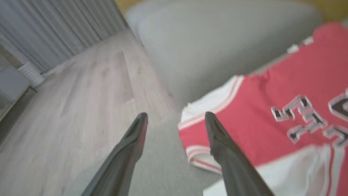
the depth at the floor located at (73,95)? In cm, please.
152.4cm
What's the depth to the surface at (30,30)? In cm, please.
254.3cm
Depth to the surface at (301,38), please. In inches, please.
17.8in
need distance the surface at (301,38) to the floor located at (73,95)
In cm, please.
180.9cm
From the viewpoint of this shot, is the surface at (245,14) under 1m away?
Yes
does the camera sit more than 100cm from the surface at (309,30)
No
